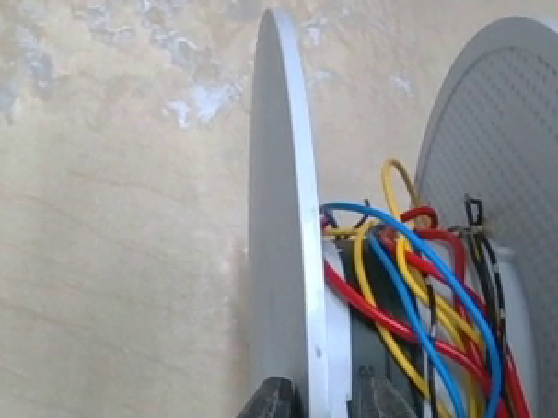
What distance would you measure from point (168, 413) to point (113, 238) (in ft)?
0.25

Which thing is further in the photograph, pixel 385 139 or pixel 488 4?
pixel 488 4

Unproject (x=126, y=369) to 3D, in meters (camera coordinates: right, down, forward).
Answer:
(-0.061, 0.064, 0.319)

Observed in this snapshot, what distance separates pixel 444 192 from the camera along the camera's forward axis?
0.25 meters

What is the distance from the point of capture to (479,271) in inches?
7.90

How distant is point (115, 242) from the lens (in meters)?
0.34

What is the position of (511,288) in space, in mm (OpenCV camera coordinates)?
(60, 20, 201)

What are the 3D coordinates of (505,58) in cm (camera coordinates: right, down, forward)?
(5.7, -3.8, 20.4)

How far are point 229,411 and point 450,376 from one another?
0.504 ft

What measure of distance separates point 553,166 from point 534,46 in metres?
0.03

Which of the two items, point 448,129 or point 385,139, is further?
point 385,139

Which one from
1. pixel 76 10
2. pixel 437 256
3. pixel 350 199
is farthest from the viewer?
pixel 76 10

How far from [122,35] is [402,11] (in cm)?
13.1

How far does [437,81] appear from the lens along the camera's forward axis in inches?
14.97

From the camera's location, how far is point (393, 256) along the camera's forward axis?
19.2cm

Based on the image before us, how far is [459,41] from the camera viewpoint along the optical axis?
0.39m

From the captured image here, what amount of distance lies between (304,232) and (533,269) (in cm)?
8.6

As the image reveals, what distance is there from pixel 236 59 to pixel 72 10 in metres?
0.08

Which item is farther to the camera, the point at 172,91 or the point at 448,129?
the point at 172,91

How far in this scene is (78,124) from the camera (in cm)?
35.8

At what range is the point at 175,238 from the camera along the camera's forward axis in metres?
0.34

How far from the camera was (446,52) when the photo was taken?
38.7 cm

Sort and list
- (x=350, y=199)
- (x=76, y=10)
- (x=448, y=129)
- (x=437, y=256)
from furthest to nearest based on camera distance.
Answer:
(x=76, y=10) → (x=350, y=199) → (x=448, y=129) → (x=437, y=256)
